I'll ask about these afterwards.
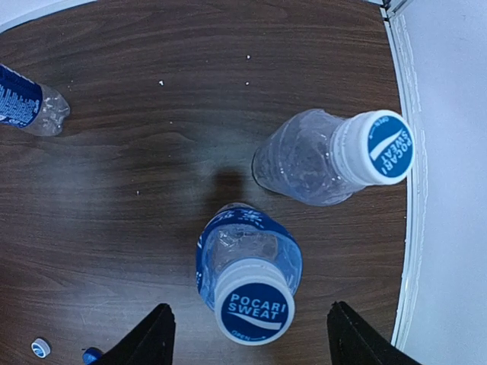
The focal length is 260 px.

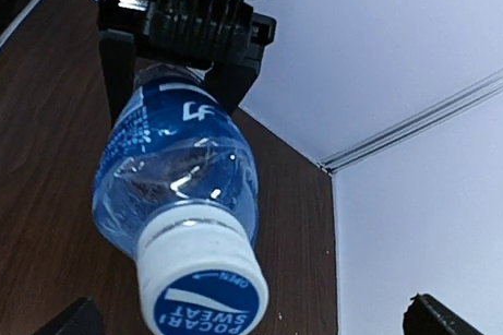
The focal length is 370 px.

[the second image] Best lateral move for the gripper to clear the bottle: right.
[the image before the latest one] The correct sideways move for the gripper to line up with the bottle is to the right.
